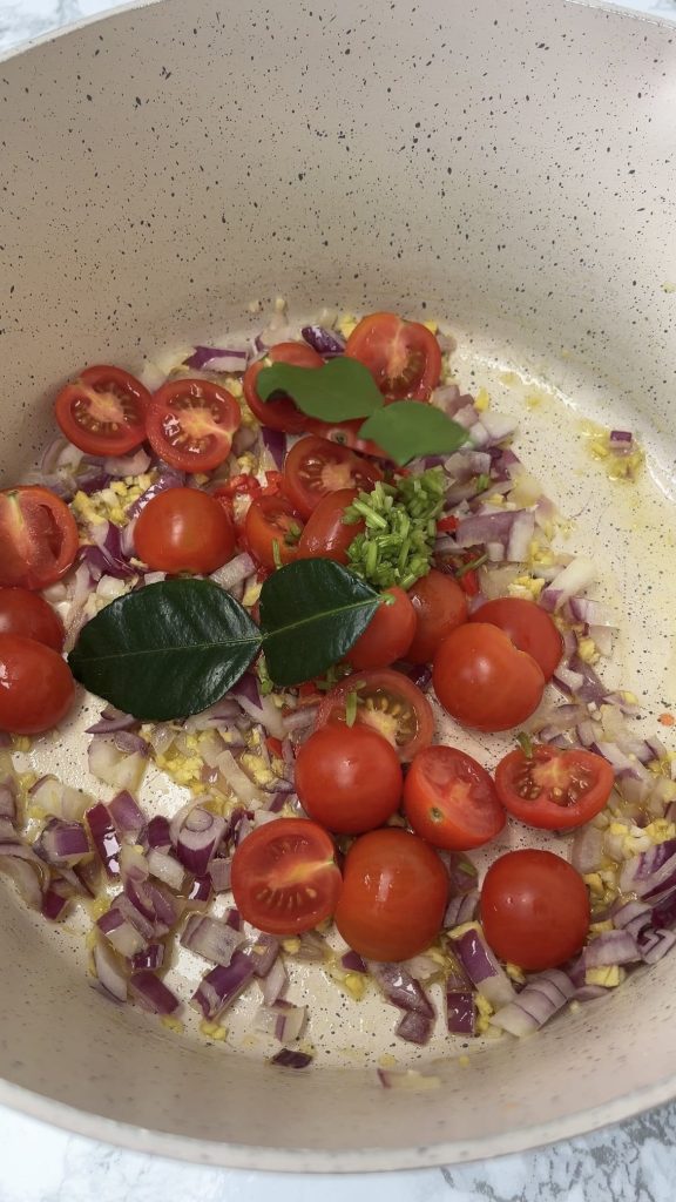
| the green leaf @ (x=164, y=649) → the cherry tomato @ (x=391, y=896) length | 80 mm |
| pixel (x=225, y=302) vs the chopped red onion @ (x=485, y=968) farther | pixel (x=225, y=302) |
| spatial distance pixel (x=318, y=880) to the chopped red onion @ (x=485, y=968) | 46 mm |
